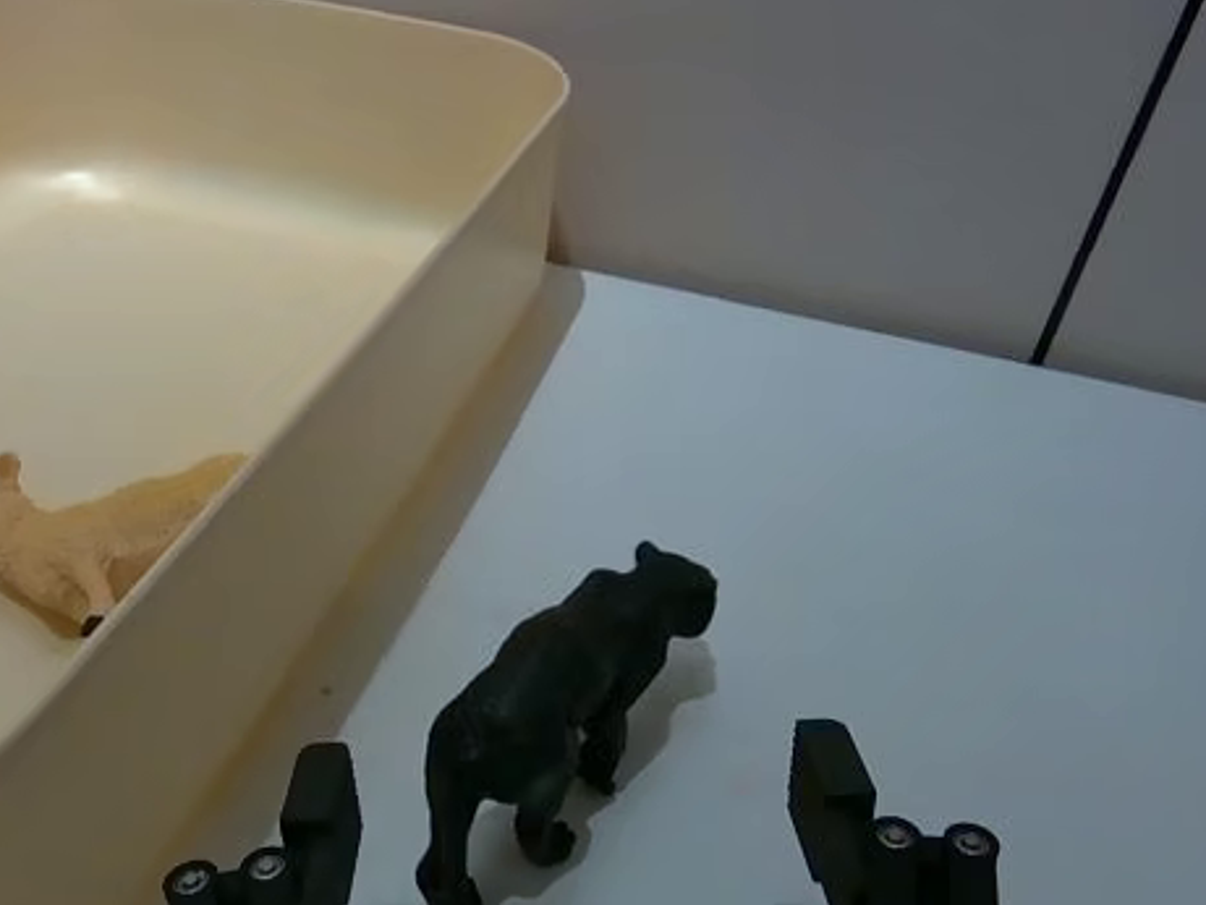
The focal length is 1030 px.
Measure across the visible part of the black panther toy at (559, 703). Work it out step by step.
True span ~ 9.0 cm
Edge pixels: (424, 899), (664, 553)
Apparent span = sqrt((664 - 424)**2 + (899 - 553)**2) = 421 px
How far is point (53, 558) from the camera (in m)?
0.247
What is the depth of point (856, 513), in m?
0.315
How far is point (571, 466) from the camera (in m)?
0.321
